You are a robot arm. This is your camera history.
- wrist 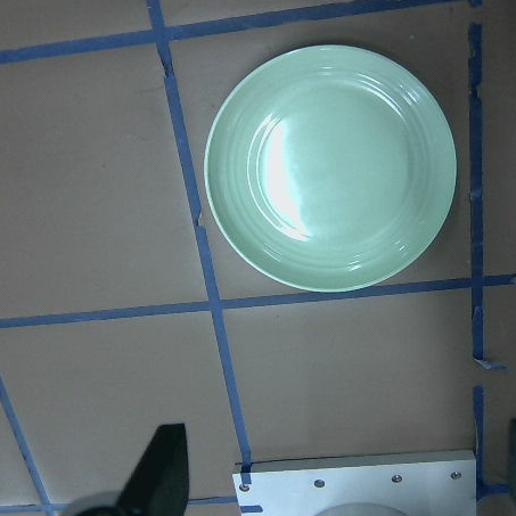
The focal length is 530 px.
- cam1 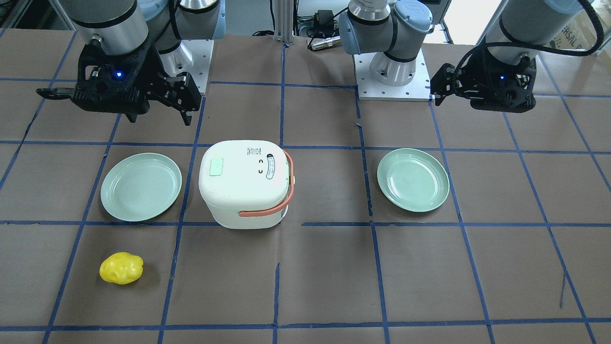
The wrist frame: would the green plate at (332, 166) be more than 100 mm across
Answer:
yes
